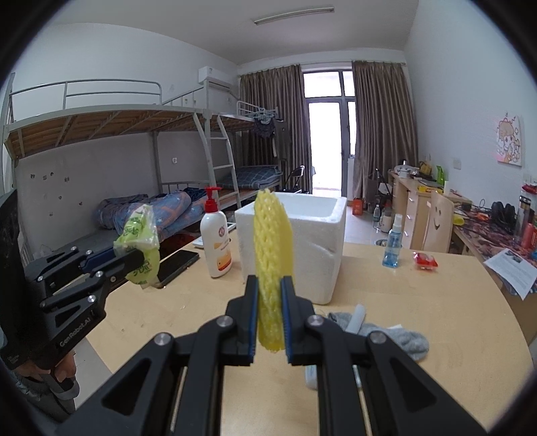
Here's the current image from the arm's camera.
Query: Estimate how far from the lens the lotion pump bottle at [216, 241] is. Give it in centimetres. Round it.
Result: 42
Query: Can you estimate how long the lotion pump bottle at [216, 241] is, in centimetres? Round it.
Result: 20
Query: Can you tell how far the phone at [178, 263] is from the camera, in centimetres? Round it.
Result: 49
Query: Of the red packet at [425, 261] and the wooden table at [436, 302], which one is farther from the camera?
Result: red packet
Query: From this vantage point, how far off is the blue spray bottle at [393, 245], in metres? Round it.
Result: 0.42
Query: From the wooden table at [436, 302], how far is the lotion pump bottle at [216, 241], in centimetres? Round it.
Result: 48
